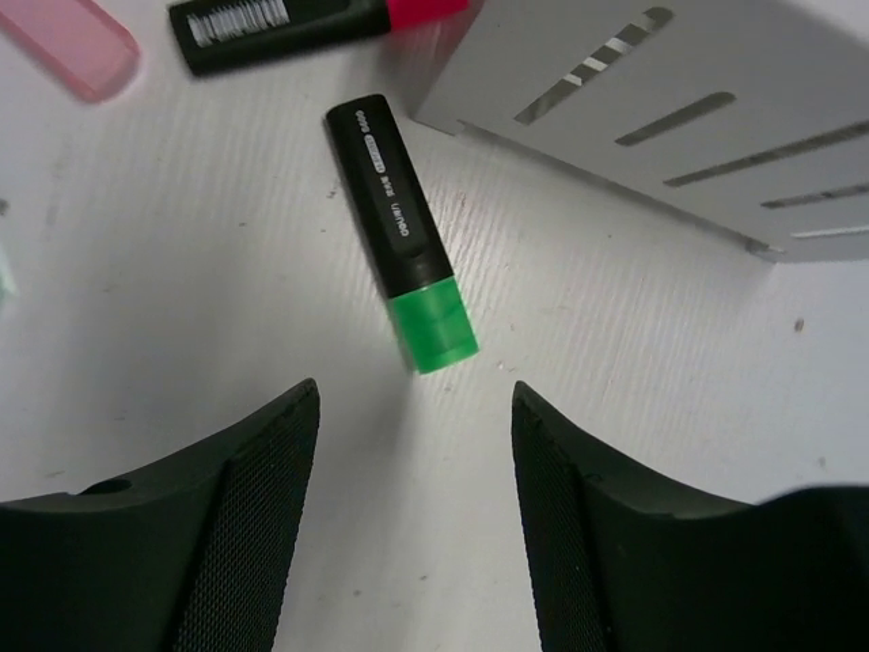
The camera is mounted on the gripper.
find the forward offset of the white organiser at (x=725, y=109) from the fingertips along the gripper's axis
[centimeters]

~5.0 centimeters

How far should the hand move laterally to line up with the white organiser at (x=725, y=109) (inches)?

Right by 3.2 inches

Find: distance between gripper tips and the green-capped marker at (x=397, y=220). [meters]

~0.076 meters

